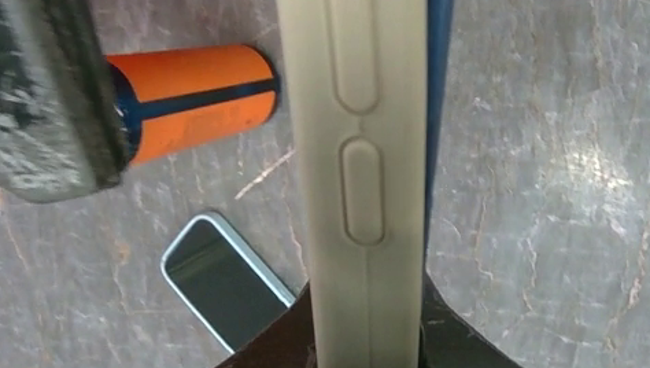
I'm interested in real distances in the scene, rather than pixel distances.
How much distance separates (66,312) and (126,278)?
0.098 m

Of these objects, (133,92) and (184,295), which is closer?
(133,92)

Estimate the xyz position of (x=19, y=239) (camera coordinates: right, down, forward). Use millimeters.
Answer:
(-282, 52, 575)

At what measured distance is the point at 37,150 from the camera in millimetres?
86

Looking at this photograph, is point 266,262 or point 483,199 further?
point 266,262

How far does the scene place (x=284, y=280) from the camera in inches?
17.31

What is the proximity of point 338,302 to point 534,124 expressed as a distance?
0.950 ft

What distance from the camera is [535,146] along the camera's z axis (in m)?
0.328

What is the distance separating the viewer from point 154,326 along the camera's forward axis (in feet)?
1.708

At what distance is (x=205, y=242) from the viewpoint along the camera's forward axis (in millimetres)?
454

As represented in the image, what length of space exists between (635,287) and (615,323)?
0.026 metres

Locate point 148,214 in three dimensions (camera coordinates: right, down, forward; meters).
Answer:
(-0.139, 0.025, 0.487)

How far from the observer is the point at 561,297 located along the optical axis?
344 mm

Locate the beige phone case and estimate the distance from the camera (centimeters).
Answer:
(358, 65), 5.1 centimeters

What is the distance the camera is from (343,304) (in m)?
0.065

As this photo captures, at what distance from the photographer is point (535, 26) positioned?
12.28 inches

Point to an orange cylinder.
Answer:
(194, 99)

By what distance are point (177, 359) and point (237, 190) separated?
0.580 ft

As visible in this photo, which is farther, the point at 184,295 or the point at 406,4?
the point at 184,295
